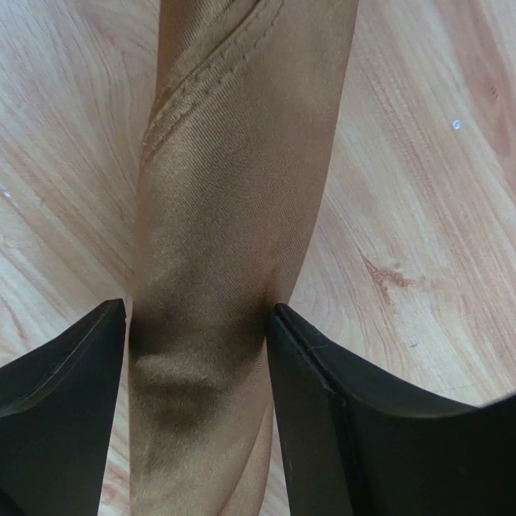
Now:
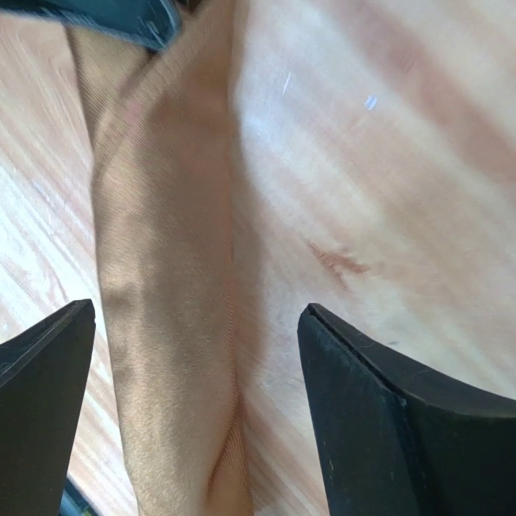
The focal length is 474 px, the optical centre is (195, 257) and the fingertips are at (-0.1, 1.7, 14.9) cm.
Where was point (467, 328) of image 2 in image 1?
[471, 328]
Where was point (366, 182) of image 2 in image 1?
[433, 201]
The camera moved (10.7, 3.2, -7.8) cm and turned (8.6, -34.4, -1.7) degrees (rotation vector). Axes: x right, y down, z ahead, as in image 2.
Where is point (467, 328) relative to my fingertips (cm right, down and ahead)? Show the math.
Same point in image 1: (471, 328)
Lens distortion: small
Corrected for the turn = (471, 328) rotated by (-8.6, 34.4, 1.7) degrees = (1243, 550)
Shift in x = 1243 - 467 = 776 px
Pixels from centre = 1243 - 195 = 1048 px
Depth = (focal length * move right - pixels from centre * move ahead) / shift = (474 * 10.7 - 1048 * (-7.8)) / 776 = (5071.8 - (-8174.4)) / 776 = 13246.2 / 776 = 17.1 cm
Right of the camera ≈ 10.0 cm
Down from the camera ≈ 2.6 cm
From the fingertips = (right, down, depth) - fingertips = (10.0, 2.6, 17.1) - (-0.1, 1.7, 14.9) = (10.1, 0.9, 2.2) cm
Between the fingers? no
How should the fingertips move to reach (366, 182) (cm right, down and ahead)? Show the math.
Same point in image 1: (433, 201)
Lens distortion: small
Corrected for the turn = (433, 201) rotated by (-8.6, 34.4, 1.7) degrees = (1048, 278)
Shift in x = 1048 - 366 = 682 px
Pixels from centre = 1048 - 195 = 853 px
Depth = (focal length * move right - pixels from centre * move ahead) / shift = (474 * 10.7 - 853 * (-7.8)) / 682 = (5071.8 - (-6653.4)) / 682 = 11725.2 / 682 = 17.2 cm
Right of the camera = (x - centre x) * depth / focal length = (366 - 195) * 17.2 / 474 = 6.2 cm
Down from the camera = (y - centre y) * depth / focal length = (182 - 257) * 17.2 / 474 = -2.7 cm
From the fingertips = (right, down, depth) - fingertips = (6.2, -2.7, 17.2) - (-0.1, 1.7, 14.9) = (6.3, -4.4, 2.3) cm
Between the fingers? no
